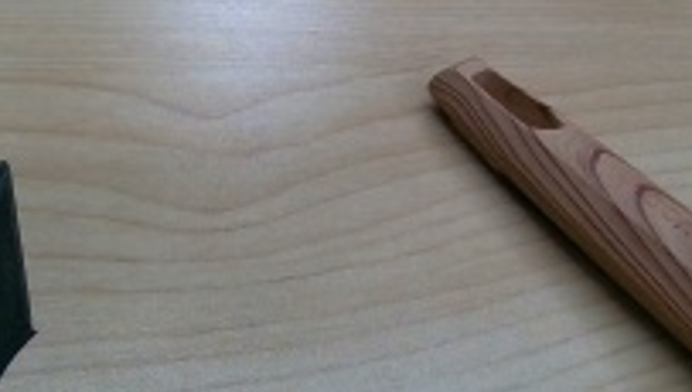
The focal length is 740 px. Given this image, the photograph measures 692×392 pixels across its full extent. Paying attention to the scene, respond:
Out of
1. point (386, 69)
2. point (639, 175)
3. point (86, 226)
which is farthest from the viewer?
point (386, 69)

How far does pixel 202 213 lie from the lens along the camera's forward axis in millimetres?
141

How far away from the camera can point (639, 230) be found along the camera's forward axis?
14.5 centimetres

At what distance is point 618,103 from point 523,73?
0.086 ft

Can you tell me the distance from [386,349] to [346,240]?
2.4 centimetres

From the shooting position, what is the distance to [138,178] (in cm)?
14.2

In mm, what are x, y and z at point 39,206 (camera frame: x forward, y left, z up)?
(133, 56, -2)

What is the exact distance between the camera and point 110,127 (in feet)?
0.487

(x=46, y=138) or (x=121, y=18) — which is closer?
(x=46, y=138)

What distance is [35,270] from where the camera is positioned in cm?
12.5

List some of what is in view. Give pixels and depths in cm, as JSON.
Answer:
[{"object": "wooden handle", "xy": [632, 219], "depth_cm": 14.6}]

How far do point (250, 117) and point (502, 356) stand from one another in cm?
7.1

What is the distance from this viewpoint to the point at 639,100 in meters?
0.197

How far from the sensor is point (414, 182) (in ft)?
0.522

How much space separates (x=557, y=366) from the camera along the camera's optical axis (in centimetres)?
13.8

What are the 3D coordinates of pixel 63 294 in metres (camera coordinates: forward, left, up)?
(0.123, 0.048, -0.017)

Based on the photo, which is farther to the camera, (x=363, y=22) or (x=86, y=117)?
(x=363, y=22)
